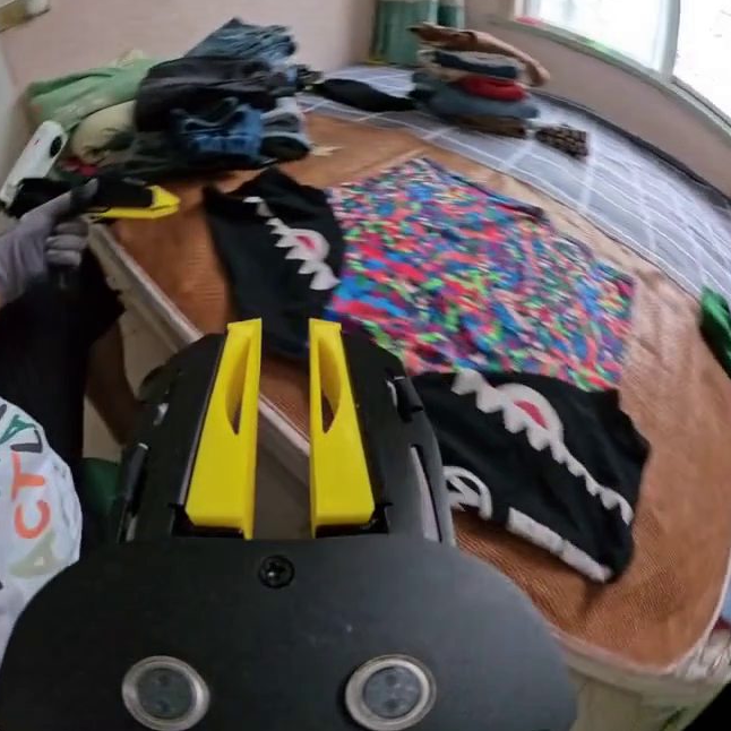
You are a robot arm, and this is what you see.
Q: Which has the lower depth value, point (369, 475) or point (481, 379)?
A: point (369, 475)
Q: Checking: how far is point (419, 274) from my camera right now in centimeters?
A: 39.5
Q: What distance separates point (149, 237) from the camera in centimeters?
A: 37.2
